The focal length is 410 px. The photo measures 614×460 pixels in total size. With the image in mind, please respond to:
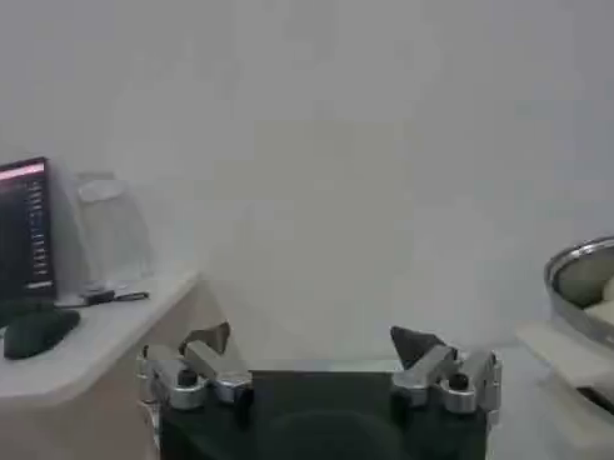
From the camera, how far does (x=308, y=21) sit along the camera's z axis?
630mm

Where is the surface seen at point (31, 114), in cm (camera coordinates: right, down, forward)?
(-49.6, -20.8, 71.9)

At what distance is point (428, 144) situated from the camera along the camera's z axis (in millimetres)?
648

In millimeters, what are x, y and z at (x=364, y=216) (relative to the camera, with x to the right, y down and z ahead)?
(94, -21, 684)

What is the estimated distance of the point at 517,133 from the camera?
2.063 feet

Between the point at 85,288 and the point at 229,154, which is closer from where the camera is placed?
the point at 229,154

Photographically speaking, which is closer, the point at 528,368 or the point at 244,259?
the point at 528,368

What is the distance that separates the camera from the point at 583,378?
0.30 metres

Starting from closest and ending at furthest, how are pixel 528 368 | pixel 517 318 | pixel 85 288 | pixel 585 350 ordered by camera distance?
pixel 585 350
pixel 528 368
pixel 517 318
pixel 85 288

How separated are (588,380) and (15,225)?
0.85 m

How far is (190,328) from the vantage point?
76.6cm

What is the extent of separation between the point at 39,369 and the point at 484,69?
0.71 meters

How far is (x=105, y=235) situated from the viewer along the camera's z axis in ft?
2.29

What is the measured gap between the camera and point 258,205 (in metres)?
0.70

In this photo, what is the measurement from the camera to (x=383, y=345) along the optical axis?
72.5 cm

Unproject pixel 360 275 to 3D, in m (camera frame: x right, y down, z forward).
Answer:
(0.091, 0.078, 0.705)

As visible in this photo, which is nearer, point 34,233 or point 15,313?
point 15,313

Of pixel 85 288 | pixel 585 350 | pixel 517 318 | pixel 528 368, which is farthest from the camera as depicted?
pixel 85 288

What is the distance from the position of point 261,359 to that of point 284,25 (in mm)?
572

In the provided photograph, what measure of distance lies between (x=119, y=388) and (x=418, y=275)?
62.4 centimetres

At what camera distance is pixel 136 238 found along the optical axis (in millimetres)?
737

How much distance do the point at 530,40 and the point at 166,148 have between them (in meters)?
0.58

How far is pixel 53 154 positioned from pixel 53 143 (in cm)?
2.0
